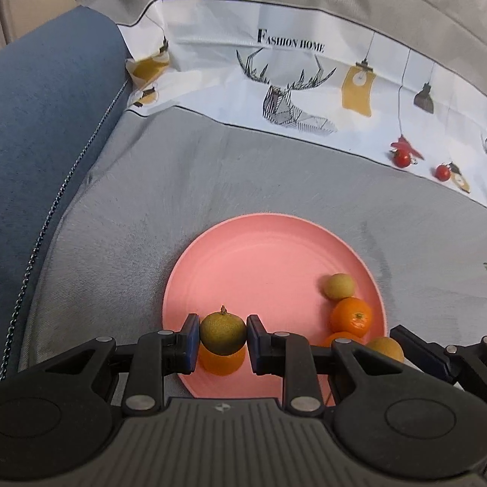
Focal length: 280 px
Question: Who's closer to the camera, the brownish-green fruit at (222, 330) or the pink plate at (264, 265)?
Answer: The brownish-green fruit sits closer.

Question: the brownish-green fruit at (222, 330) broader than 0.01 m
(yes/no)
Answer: yes

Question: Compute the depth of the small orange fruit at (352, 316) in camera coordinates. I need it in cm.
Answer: Its depth is about 22.0 cm.

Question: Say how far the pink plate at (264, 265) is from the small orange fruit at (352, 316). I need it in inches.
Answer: About 3.7 in.

